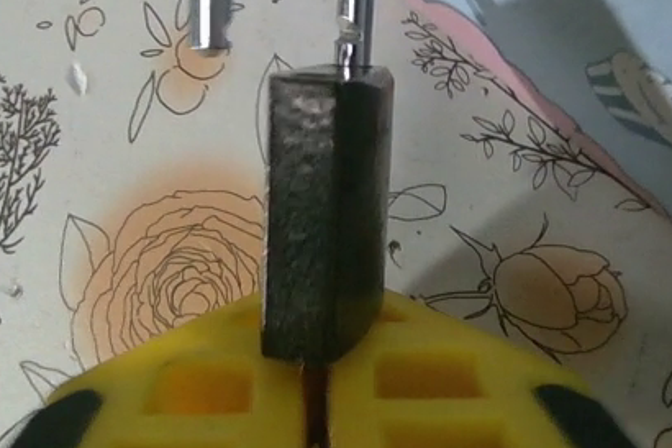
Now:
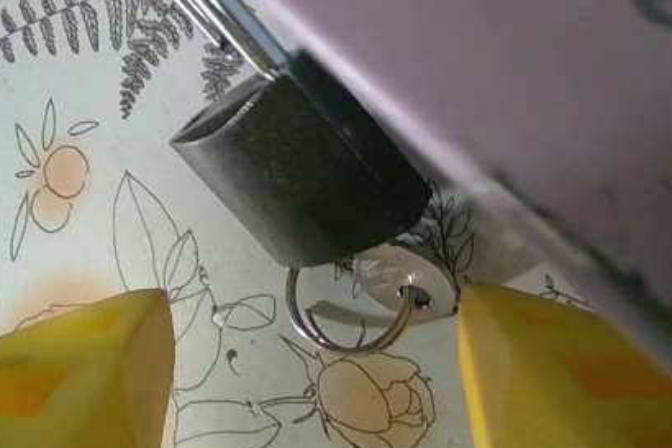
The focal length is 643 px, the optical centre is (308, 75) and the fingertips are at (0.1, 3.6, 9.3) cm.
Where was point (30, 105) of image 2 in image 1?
out of view
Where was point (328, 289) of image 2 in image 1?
[506, 182]
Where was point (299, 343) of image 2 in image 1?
[472, 235]
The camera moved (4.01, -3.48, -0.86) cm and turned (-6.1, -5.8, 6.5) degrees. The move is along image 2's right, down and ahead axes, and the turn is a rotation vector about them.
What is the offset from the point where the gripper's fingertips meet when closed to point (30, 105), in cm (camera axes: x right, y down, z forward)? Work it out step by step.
Match in image 1: out of view, so can't triangulate
Estimated depth ≈ 13.4 cm
Right of the camera = (x - centre x) * depth / focal length = (30 - 308) * 13.4 / 643 = -5.8 cm
Down from the camera = (y - centre y) * depth / focal length = (105 - 75) * 13.4 / 643 = 0.6 cm
From the fingertips = (right, down, depth) - fingertips = (-5.8, 0.6, 13.4) - (0.1, 3.6, 9.3) = (-5.9, -3.0, 4.1) cm
Between the fingers? no
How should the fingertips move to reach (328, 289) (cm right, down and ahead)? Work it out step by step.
Match in image 1: (506, 182)
Lens distortion: small
Without the rotation = (506, 182) rotated by (6.1, 5.8, -6.5) degrees = (585, 88)
Disparity in x = 585 - 328 = 257 px
Pixels from centre = 585 - 308 = 277 px
Depth = (focal length * move right - pixels from centre * move ahead) / disparity = (643 * 4.01 - 277 * (-0.86)) / 257 = (2578.43 - (-238.22)) / 257 = 2816.65 / 257 = 11.0 cm
Right of the camera = (x - centre x) * depth / focal length = (328 - 308) * 11.0 / 643 = 0.3 cm
Down from the camera = (y - centre y) * depth / focal length = (289 - 75) * 11.0 / 643 = 3.7 cm
From the fingertips = (right, down, depth) - fingertips = (0.3, 3.7, 11.0) - (0.1, 3.6, 9.3) = (0.2, 0.1, 1.7) cm
Between the fingers? maybe
